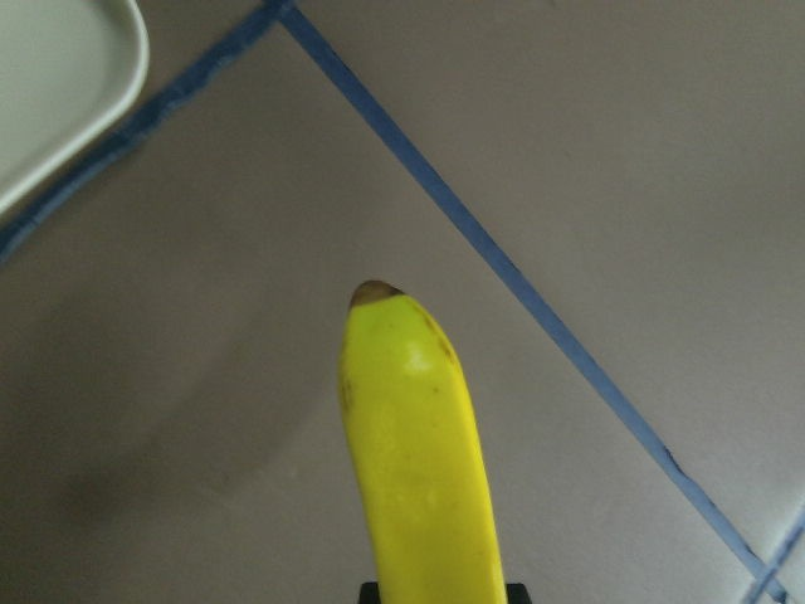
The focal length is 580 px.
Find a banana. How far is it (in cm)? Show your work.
Pixel: (406, 405)
Endpoints: (353, 459), (477, 434)
Size in the image = sqrt((477 - 353)^2 + (459 - 434)^2) = 126 px
Real size: about 3.2 cm
Depth = focal length * real size / size in the image = 580 * 3.2 / 126 = 14.7 cm
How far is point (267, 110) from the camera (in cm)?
24.5
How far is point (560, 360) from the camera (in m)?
0.298
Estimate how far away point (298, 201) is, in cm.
25.1
